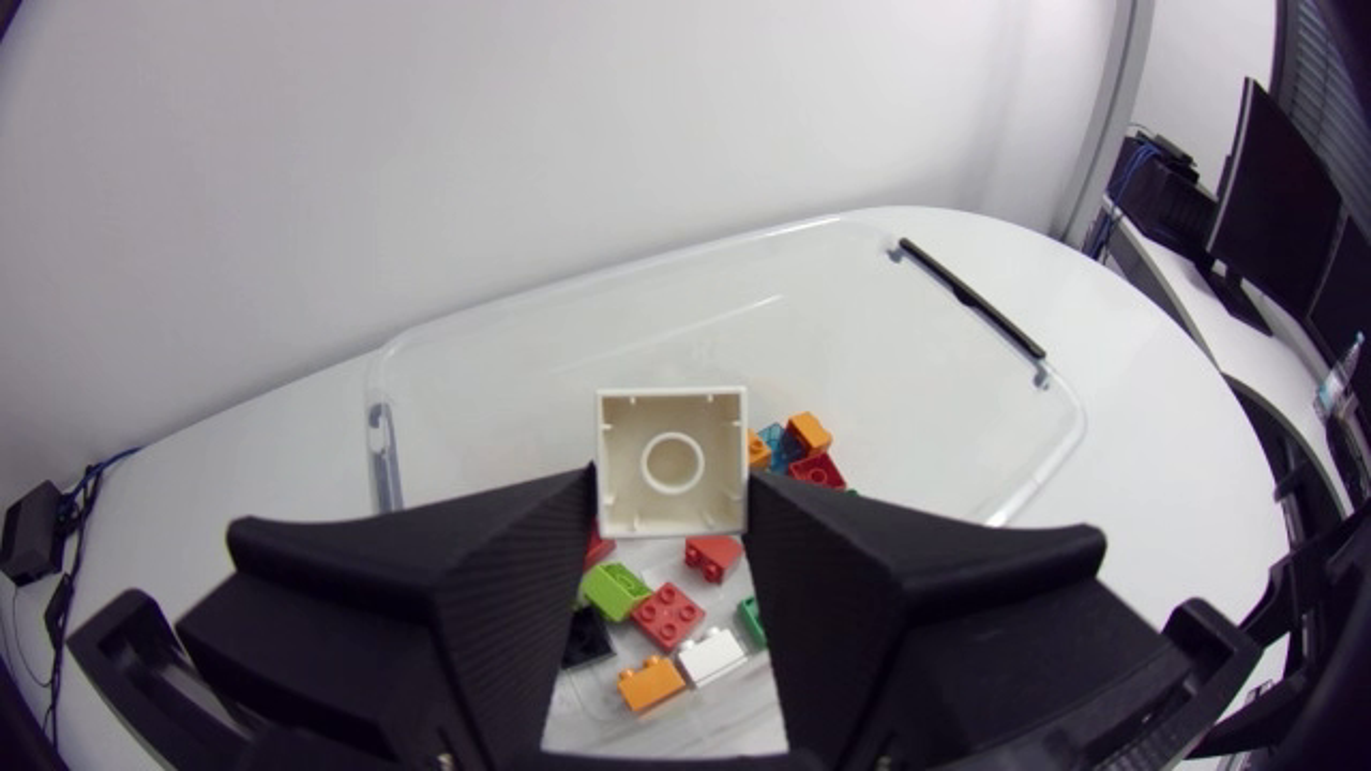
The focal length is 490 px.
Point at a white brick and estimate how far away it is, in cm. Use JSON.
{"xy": [669, 455], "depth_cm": 10.1}
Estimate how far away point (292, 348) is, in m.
0.403
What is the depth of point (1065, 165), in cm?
96.3
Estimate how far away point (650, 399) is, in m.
0.105
